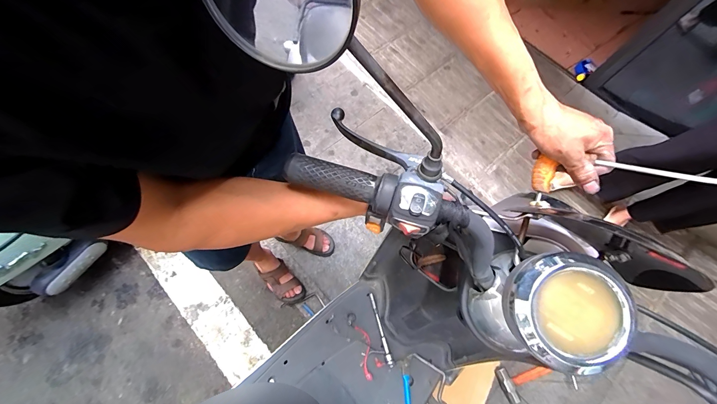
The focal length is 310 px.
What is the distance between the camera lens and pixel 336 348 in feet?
2.90

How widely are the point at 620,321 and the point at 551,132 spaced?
212mm

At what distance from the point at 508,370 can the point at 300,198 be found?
3.916ft

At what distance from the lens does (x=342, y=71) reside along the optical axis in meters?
1.65

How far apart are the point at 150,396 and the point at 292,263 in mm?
613

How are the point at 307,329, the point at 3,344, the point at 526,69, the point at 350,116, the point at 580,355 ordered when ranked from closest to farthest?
the point at 580,355 → the point at 526,69 → the point at 307,329 → the point at 3,344 → the point at 350,116

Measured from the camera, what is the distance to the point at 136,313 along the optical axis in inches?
44.65

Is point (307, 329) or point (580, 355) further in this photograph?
point (307, 329)

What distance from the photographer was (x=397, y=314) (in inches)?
35.24

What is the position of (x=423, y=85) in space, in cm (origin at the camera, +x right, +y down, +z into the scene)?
(35.4, -63.0, 169.7)

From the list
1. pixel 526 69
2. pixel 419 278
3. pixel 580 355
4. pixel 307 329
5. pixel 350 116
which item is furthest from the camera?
pixel 350 116

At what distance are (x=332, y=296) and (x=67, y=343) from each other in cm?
91.8

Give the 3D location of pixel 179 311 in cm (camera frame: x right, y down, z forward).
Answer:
(-64.9, 39.4, 113.6)

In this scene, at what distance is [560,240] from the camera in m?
0.44

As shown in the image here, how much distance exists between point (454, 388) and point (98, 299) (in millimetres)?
1324

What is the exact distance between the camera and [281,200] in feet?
1.21

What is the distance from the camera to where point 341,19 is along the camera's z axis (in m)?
0.53

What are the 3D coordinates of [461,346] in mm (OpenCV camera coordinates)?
(288, 401, 874)

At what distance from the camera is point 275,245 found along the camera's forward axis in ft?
4.23

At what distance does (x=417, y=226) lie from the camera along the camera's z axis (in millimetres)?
327

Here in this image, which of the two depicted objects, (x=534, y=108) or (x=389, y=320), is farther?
(x=389, y=320)

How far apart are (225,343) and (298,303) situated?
0.28m

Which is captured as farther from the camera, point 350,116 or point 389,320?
point 350,116
